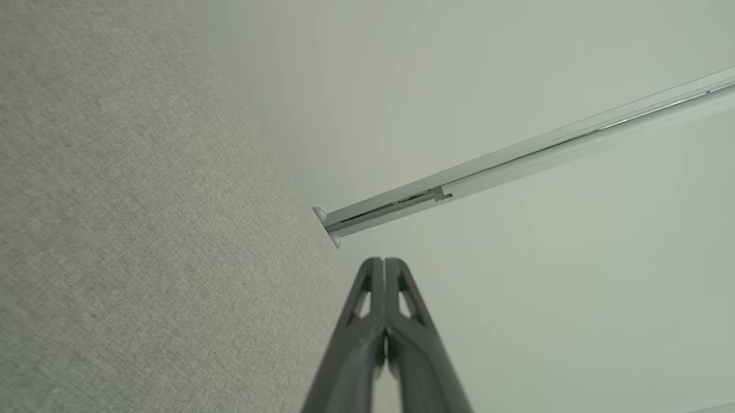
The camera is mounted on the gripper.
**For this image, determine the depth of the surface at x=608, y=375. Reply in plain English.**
Relative to the camera, the surface at x=608, y=375 sits at a depth of 978 millimetres.

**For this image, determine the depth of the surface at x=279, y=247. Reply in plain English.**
Relative to the camera, the surface at x=279, y=247 sits at a depth of 323 millimetres.

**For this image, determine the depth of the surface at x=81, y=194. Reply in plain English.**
Relative to the camera, the surface at x=81, y=194 sits at a depth of 178 millimetres.

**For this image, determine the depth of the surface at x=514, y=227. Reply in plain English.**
Relative to the camera, the surface at x=514, y=227 sits at a depth of 796 millimetres.

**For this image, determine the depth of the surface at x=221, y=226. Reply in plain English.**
Relative to the camera, the surface at x=221, y=226 sits at a depth of 262 millimetres.

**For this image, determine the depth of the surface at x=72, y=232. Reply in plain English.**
Relative to the camera, the surface at x=72, y=232 sits at a depth of 167 millimetres.

